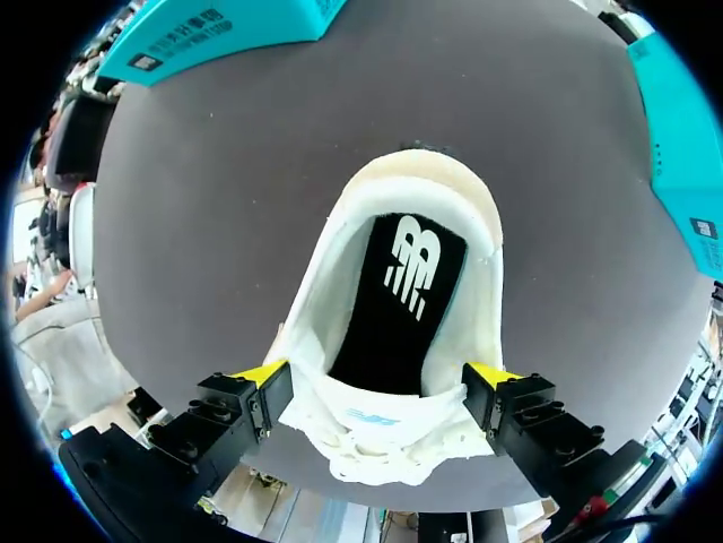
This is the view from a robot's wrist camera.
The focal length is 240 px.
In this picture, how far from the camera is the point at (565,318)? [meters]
Around 0.174 meters
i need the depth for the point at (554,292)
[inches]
Around 6.7 inches
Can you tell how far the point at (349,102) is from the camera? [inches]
Around 6.0 inches
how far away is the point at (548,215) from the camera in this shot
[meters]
Around 0.156 meters
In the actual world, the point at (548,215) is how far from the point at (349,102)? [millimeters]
Around 187 millimeters
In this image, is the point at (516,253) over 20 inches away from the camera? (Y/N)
N
